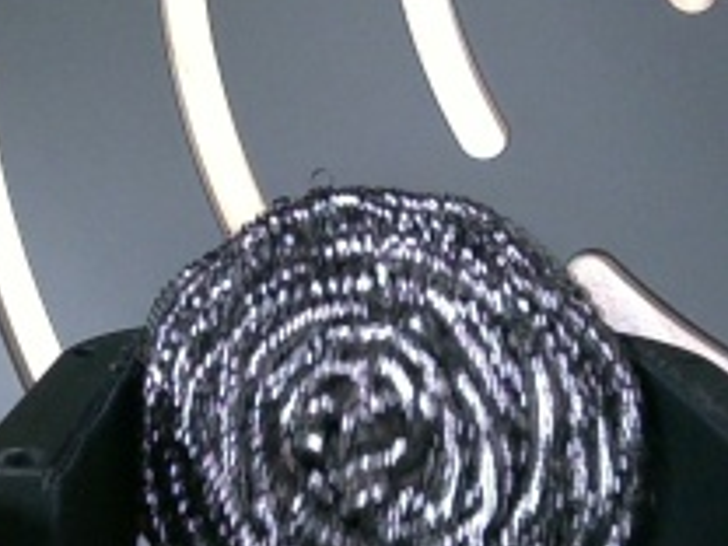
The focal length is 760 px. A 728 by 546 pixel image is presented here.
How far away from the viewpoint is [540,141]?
126 millimetres

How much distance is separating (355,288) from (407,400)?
1.2 cm

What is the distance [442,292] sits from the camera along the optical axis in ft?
0.23

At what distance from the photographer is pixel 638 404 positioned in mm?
73

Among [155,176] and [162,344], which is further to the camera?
[155,176]

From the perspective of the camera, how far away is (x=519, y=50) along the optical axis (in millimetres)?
129

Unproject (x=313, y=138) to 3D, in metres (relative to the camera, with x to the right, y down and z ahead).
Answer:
(-0.009, -0.022, 0.127)

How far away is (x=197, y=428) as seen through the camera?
7.0 centimetres

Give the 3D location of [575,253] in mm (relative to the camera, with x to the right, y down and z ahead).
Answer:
(33, -3, 122)

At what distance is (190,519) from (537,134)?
0.09 meters

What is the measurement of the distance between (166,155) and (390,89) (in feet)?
0.13

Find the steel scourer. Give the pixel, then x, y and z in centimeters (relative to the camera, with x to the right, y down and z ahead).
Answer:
[393,467], at (0.2, 1.7, 6.4)

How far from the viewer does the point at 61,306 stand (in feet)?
0.40

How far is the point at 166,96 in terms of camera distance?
12.9cm

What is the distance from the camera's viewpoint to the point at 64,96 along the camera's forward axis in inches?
5.10

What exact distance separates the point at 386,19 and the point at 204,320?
7.7 cm

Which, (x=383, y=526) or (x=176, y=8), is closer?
(x=383, y=526)
